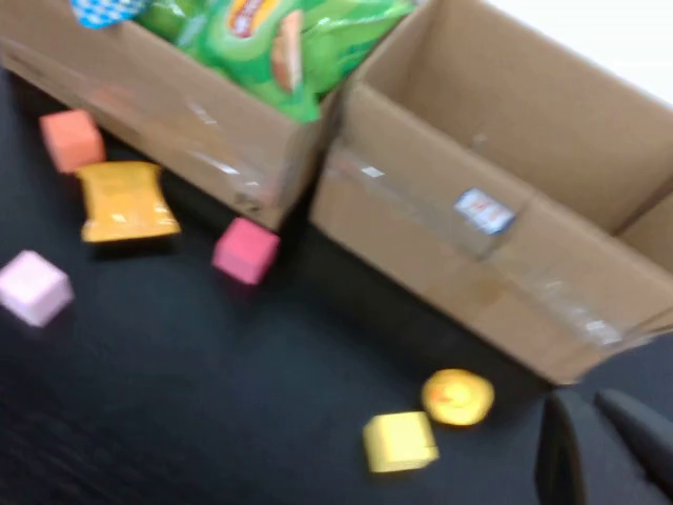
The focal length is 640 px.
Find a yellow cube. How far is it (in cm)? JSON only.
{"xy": [398, 439], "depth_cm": 47.7}
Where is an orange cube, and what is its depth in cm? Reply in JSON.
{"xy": [74, 139], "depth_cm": 56.3}
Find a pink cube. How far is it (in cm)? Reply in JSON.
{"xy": [246, 247], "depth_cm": 54.5}
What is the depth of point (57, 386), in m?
0.475
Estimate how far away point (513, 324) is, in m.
0.570
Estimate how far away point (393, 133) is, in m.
0.479
